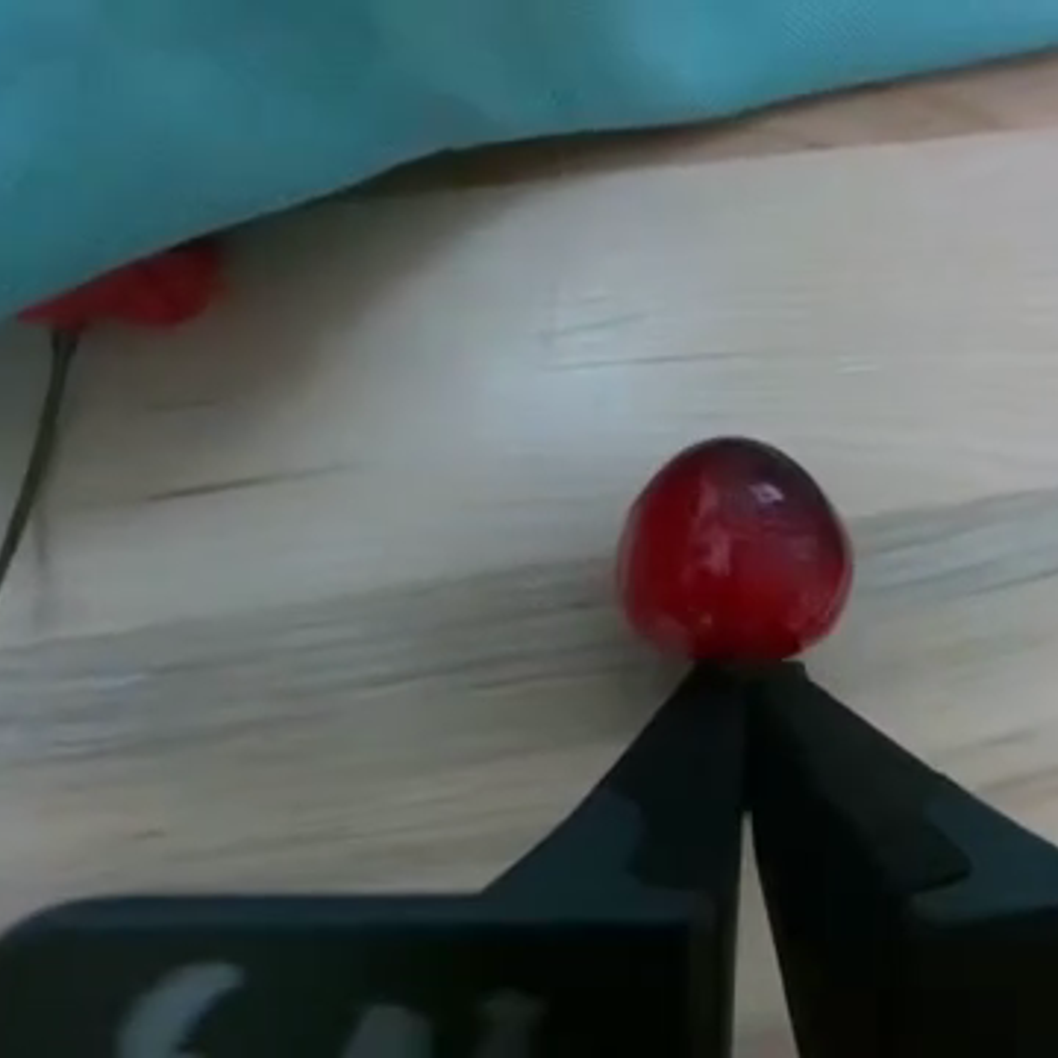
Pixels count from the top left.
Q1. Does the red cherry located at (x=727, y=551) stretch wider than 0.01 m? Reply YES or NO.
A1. YES.

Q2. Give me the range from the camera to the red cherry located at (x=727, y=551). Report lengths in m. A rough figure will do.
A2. ~0.10 m.

